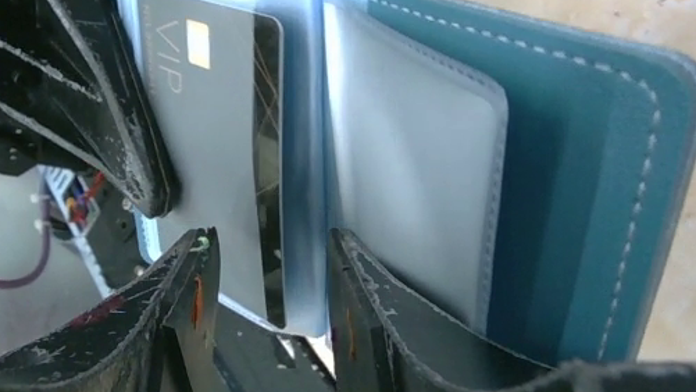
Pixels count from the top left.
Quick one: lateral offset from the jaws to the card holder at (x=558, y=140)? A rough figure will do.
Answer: 5 centimeters to the right
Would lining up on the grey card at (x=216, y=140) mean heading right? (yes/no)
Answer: no
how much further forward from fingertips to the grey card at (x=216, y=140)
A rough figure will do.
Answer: approximately 2 centimeters
